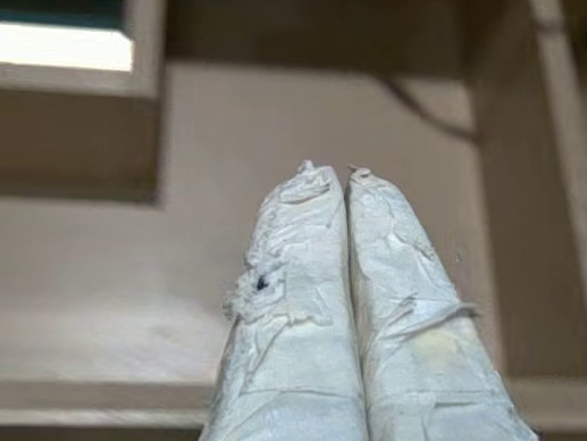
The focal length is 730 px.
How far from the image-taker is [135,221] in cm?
51.4

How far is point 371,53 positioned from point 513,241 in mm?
198

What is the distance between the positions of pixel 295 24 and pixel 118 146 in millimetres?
209

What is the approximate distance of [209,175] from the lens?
0.537 meters

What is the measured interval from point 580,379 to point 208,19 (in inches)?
15.11

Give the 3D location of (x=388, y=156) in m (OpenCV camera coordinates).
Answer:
(0.073, -0.049, 0.568)

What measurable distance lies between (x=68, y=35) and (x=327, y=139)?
236 millimetres

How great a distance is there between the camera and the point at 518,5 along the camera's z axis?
51.8 centimetres

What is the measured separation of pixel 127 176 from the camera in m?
0.507

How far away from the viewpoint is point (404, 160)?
56.8cm

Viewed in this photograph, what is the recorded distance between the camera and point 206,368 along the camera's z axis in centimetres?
48.0

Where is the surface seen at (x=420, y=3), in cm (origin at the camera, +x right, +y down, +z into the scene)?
(10.8, -18.4, 63.2)

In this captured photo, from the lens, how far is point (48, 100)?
0.422 m

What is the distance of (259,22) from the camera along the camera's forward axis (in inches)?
23.62

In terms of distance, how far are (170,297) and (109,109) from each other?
0.135 metres

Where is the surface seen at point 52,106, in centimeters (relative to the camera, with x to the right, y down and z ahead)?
(-14.1, -6.6, 42.7)

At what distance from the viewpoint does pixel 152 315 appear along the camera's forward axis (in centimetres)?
48.8
